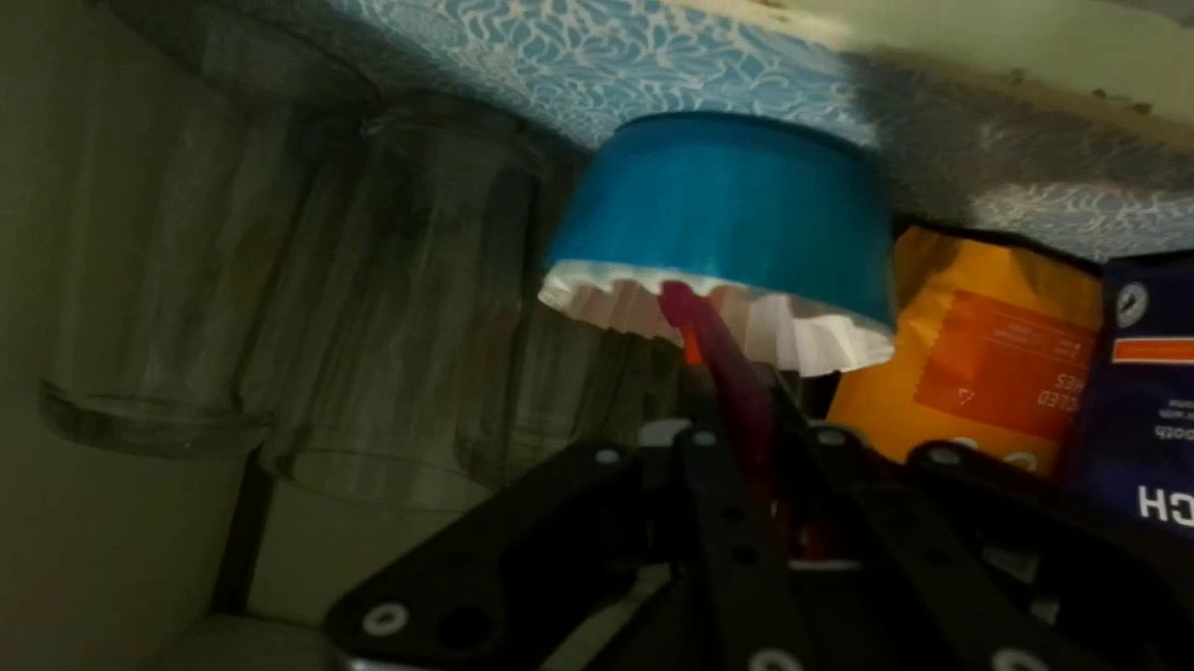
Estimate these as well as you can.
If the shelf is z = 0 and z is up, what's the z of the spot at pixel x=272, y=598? 26.2 centimeters
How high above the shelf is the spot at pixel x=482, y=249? 4.4 centimeters
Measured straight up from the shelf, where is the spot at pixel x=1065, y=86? 0.0 centimeters
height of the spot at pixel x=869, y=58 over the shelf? 0.0 centimeters
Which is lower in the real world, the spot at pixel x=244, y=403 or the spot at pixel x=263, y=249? The spot at pixel x=263, y=249
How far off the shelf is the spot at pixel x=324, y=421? 11.8 centimeters
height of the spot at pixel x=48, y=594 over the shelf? 20.9 centimeters
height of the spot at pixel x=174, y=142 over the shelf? 3.5 centimeters
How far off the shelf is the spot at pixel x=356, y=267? 5.9 centimeters
